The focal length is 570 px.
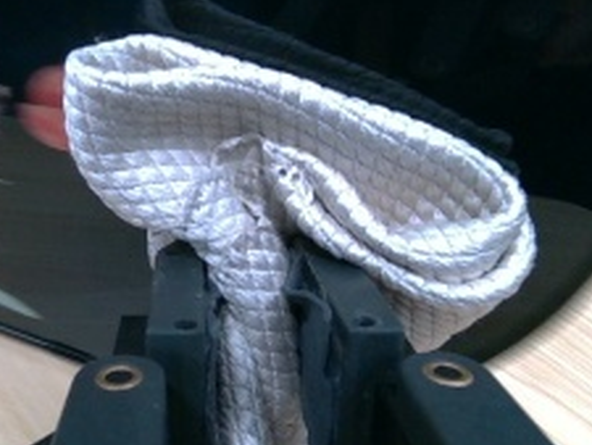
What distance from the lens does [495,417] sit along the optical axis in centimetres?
6.4

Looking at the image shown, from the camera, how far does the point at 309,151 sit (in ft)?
0.292

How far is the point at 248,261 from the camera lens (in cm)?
9.0

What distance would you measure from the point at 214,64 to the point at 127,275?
0.157ft

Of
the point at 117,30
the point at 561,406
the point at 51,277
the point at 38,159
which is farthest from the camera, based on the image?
the point at 561,406

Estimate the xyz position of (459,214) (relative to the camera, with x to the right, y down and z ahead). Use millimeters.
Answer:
(24, -1, 93)

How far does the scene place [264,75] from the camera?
0.268ft

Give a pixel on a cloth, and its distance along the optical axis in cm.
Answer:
(303, 175), 9.0 cm

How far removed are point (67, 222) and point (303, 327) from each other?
0.197ft

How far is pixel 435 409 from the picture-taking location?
0.213 ft

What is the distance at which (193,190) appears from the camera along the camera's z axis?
0.291ft

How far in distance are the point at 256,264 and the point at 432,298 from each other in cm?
2.7

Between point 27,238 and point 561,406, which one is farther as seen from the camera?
point 561,406

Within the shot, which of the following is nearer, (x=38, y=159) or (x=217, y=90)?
(x=217, y=90)

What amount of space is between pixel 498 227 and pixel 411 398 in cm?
3.6

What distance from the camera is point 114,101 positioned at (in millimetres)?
80

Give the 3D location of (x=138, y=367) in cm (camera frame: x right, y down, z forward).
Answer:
(-1.9, 1.8, 6.7)

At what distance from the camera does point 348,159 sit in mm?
89
